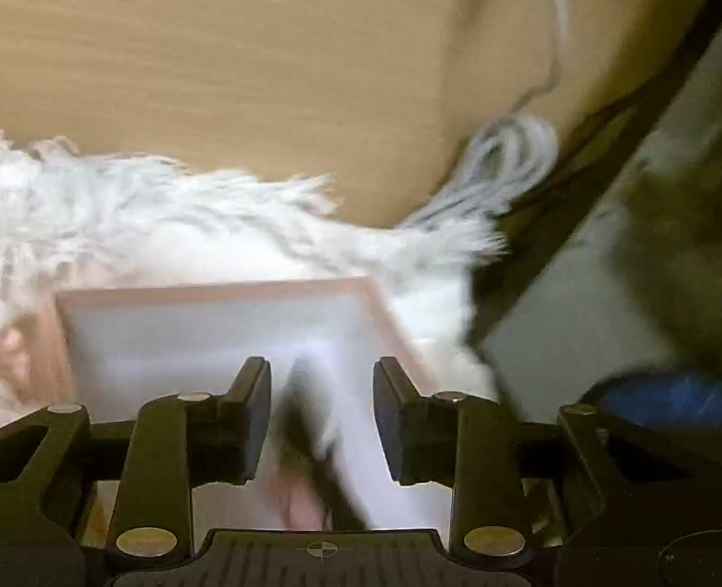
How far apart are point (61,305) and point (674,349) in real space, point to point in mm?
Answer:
364
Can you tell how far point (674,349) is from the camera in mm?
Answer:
357
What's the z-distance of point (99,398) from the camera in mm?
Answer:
287
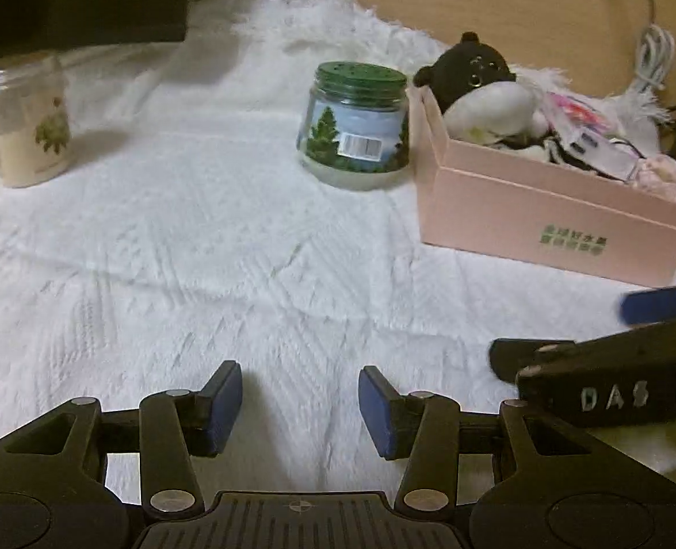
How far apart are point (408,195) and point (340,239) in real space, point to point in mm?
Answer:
81
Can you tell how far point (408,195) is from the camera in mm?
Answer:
306
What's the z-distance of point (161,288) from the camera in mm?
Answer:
202
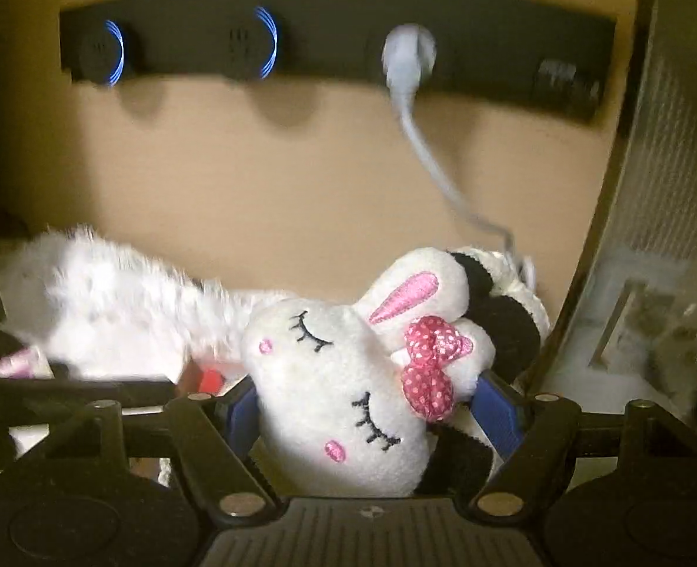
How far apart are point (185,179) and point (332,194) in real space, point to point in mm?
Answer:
146
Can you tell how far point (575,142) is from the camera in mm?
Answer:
299
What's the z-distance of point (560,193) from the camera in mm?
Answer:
323
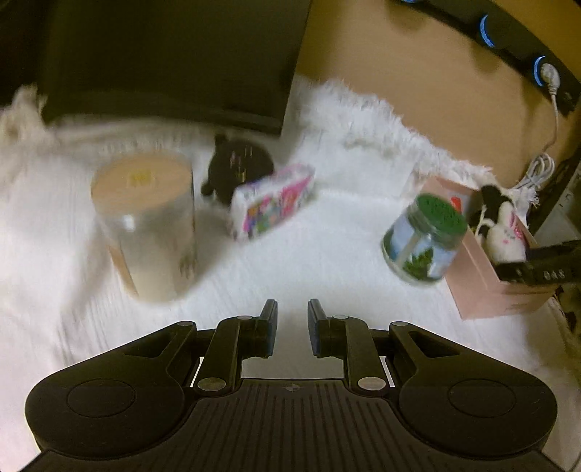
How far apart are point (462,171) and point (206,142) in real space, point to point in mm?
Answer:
410
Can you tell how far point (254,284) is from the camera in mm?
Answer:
245
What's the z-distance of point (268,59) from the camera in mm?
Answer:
222
